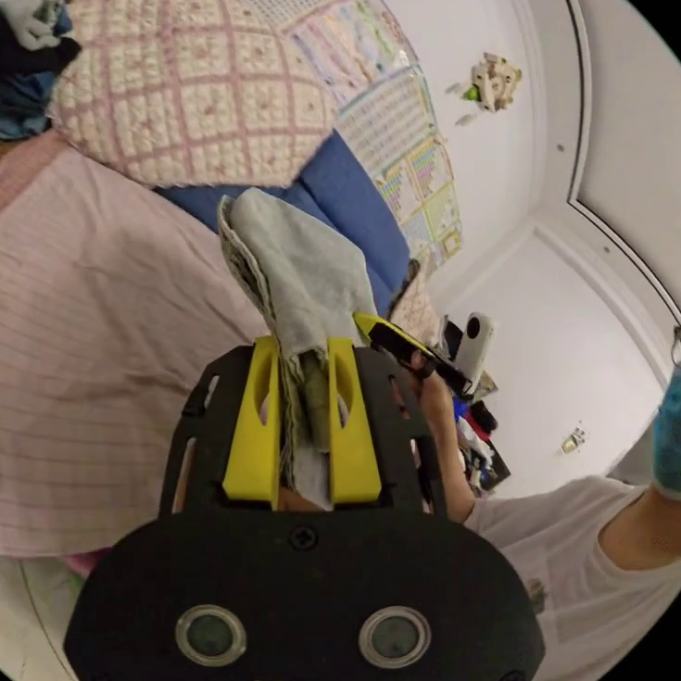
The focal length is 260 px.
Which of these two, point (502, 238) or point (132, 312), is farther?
point (502, 238)

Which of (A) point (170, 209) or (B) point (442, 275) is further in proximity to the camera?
(B) point (442, 275)

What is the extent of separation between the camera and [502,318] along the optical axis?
11.490ft

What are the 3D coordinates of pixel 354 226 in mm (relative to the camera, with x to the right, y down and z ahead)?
(87, -625, 1366)

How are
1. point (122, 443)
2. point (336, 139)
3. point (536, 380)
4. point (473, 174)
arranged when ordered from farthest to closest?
point (536, 380), point (473, 174), point (336, 139), point (122, 443)

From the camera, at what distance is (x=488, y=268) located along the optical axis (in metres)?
3.556

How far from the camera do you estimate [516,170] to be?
7.580 ft

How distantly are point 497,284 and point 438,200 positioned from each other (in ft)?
6.680

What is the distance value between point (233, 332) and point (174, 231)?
0.361 meters

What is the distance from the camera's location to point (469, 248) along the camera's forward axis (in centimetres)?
316.4

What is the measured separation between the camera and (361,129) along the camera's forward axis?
1.416 m

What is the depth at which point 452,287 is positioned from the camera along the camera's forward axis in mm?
3669

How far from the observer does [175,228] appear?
0.628m

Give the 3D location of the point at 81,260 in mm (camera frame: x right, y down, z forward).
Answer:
(-431, -137, 288)

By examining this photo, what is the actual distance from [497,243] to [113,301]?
4.315 meters

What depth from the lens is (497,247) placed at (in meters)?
3.439

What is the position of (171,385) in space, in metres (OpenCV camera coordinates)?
(-0.257, 0.071, 0.344)

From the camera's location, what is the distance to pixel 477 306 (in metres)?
3.638

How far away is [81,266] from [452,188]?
9.200 ft

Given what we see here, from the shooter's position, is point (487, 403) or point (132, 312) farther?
point (487, 403)

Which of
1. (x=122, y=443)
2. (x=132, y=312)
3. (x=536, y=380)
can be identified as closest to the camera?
(x=122, y=443)

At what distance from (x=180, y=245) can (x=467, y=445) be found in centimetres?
307.2

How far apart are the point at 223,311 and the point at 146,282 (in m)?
0.222
